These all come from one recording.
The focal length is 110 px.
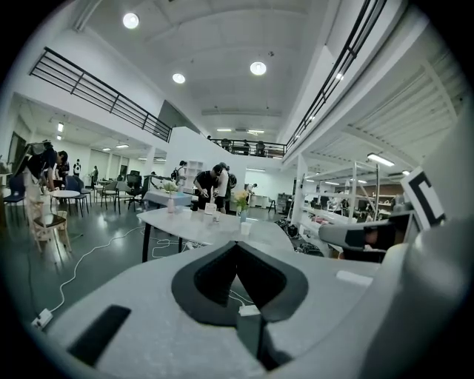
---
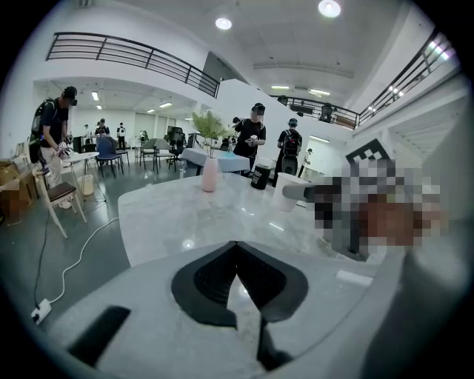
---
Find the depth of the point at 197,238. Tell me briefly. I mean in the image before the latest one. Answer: 0.58 meters or so.
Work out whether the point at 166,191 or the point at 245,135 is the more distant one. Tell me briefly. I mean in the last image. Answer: That would be the point at 245,135.
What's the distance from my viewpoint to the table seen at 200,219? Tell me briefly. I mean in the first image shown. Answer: Around 0.92 meters.
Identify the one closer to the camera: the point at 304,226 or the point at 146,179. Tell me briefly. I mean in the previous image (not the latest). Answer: It looks like the point at 304,226 is nearer.
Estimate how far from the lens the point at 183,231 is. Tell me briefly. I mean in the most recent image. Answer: It's roughly 0.22 meters from the lens.
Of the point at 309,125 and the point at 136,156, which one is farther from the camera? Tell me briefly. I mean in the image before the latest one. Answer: The point at 136,156, it's more distant.
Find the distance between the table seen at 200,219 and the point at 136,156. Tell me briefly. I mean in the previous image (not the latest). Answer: approx 5.48 meters
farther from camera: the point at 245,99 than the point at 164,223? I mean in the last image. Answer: Yes.
